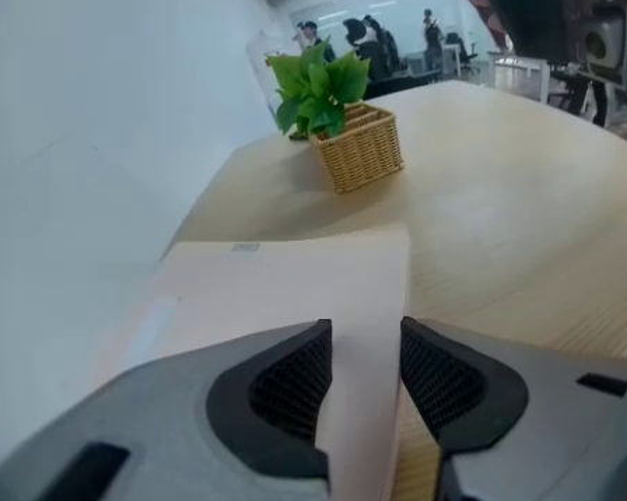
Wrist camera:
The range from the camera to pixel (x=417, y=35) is 220.1 cm.
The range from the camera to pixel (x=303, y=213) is 33.6 cm.
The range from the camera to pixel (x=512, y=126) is 26.9 cm.
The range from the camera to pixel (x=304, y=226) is 31.4 cm.
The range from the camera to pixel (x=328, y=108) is 29.5 cm.
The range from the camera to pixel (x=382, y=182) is 30.9 cm.
